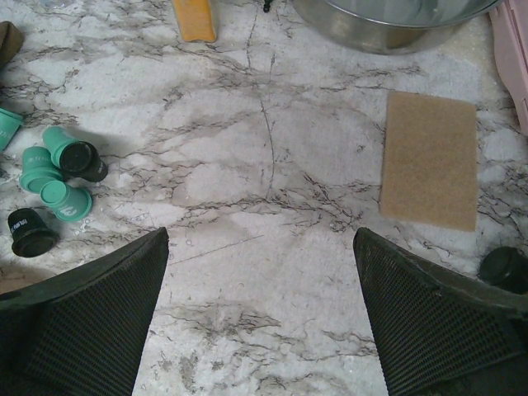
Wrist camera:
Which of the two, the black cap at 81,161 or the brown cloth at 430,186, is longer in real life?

The brown cloth

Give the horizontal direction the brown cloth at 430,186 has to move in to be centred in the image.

Left

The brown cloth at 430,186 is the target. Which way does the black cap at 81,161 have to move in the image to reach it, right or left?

Right

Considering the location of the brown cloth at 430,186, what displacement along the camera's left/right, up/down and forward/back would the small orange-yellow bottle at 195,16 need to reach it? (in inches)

9.9 inches to the right, 7.4 inches down, 0.6 inches back

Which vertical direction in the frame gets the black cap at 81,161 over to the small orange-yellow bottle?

Up

